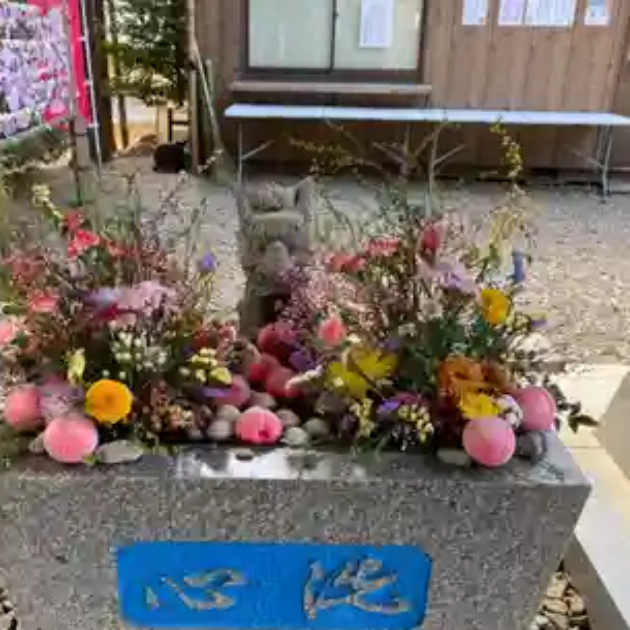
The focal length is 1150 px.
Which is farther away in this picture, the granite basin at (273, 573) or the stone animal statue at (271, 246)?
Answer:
The stone animal statue
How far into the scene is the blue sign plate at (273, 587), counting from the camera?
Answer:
~159.4 centimetres
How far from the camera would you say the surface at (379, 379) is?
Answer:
~154.6 centimetres
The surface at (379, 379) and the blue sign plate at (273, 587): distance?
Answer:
~32.5 centimetres
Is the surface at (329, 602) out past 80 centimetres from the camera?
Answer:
Yes
